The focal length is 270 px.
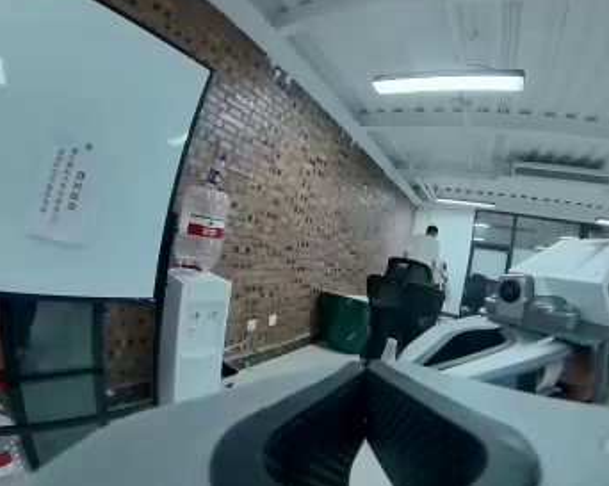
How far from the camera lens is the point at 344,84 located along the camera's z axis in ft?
8.74

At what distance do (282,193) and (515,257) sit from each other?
16.973 ft

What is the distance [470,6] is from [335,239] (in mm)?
2545

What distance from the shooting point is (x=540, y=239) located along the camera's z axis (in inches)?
166.13

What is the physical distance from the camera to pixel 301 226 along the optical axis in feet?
8.30

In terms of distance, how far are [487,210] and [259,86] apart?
203.40 inches

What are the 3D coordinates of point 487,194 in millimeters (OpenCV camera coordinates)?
(3775, -1030, 4718)

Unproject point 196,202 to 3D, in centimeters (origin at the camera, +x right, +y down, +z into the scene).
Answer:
(-53.8, -19.9, 133.4)

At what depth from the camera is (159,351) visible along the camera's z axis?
3.059 ft

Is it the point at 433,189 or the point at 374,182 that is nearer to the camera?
the point at 374,182

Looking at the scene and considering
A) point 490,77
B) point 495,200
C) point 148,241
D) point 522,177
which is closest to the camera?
point 148,241

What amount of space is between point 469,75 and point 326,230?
6.532 ft

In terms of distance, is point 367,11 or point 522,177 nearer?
point 367,11

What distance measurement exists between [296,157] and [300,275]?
3.590 feet

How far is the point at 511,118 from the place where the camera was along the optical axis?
7.110ft

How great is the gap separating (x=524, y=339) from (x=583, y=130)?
3.38m

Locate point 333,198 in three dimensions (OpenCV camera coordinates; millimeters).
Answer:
(314, -491, 2921)

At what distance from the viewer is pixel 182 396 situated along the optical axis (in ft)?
4.18

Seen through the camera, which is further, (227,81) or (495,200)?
(495,200)

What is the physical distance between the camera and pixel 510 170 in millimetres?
3210

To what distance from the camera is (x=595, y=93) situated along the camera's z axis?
1.33 meters

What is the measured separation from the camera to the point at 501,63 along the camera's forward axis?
5.191ft

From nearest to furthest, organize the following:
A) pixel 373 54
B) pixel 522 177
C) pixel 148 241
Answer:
pixel 148 241 < pixel 373 54 < pixel 522 177
